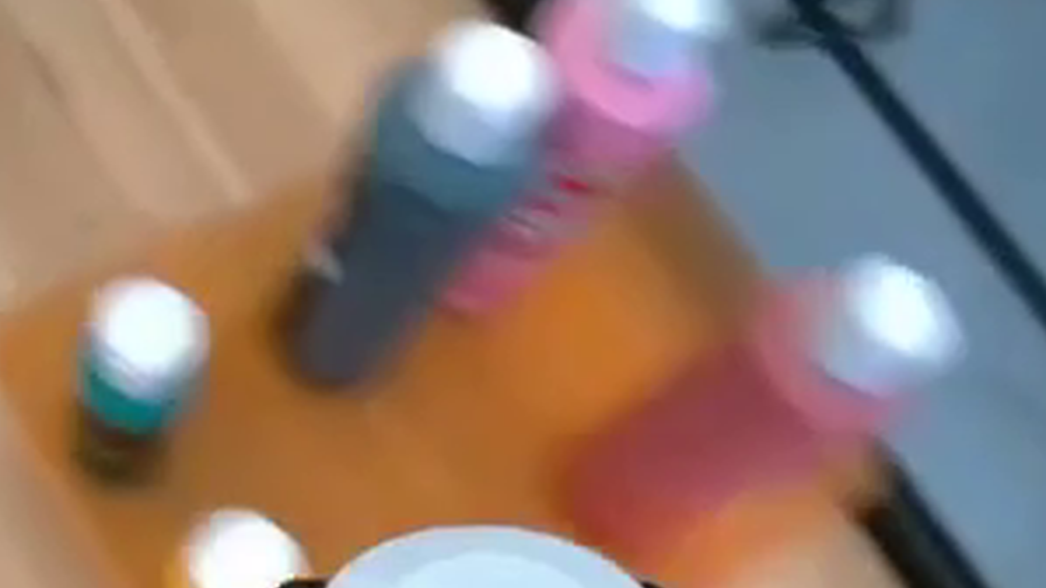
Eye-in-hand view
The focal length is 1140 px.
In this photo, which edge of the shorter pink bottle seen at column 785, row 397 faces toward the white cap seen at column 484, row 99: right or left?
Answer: Left.
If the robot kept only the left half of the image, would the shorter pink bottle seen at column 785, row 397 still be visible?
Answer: No.
